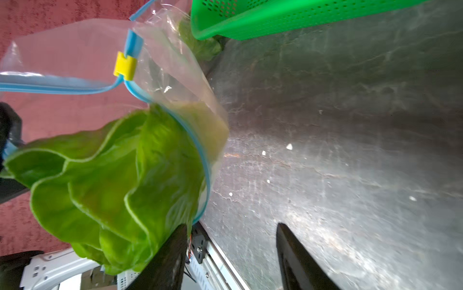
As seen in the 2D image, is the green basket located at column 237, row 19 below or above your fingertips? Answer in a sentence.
In the 2D image, the green basket located at column 237, row 19 is above the fingertips.
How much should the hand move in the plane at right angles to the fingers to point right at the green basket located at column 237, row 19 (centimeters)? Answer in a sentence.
The in-plane displacement between the gripper axis and the green basket amounts to 0.8cm to the right and 12.4cm up.
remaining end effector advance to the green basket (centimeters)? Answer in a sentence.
Depth-wise, along the approach, the green basket lies in front of the fingers by 17.7cm.
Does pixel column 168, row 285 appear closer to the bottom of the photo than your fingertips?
Yes.
